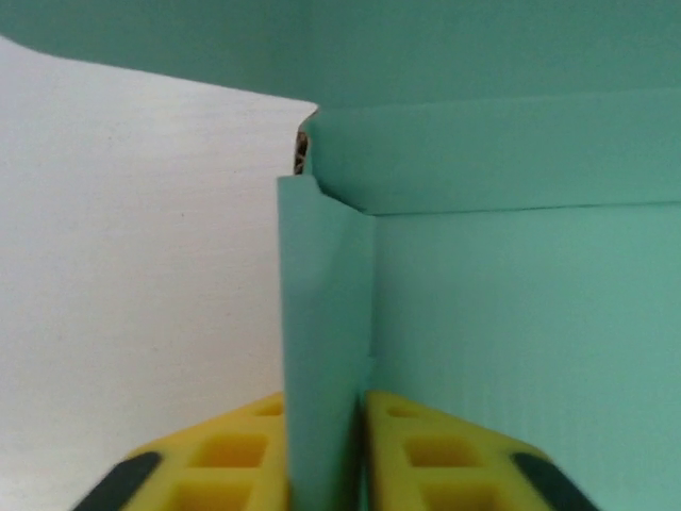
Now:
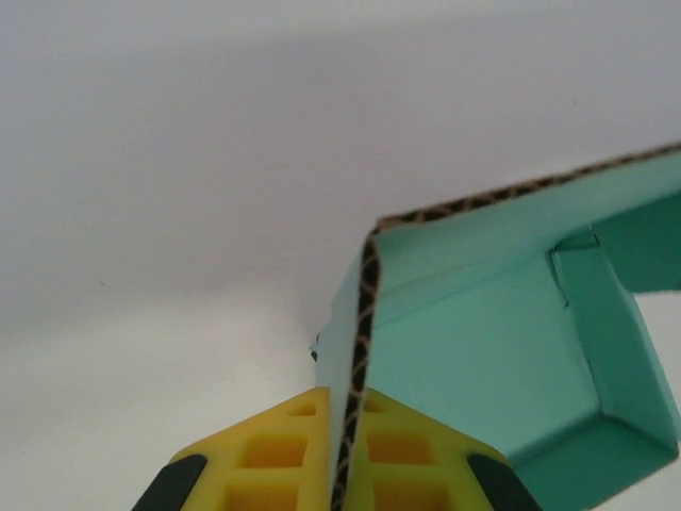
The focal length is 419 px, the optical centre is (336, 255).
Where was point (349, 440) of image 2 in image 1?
on the gripper
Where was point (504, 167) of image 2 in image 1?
out of view
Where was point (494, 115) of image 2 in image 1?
out of view
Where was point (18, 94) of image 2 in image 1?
out of view
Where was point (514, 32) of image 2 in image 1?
out of view
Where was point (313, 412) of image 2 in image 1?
on the gripper
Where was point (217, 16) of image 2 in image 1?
out of view
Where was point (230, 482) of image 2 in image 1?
on the gripper
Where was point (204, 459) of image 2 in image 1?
on the gripper
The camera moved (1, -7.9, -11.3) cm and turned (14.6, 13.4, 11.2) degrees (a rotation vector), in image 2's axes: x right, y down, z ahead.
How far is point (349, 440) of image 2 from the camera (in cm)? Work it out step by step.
Same point in image 1: it moves with the camera, so can't triangulate
Depth by eye ≈ 6.7 cm
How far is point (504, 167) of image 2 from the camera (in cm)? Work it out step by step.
Same point in image 1: out of view, so can't triangulate
Depth by eye ≈ 29.1 cm
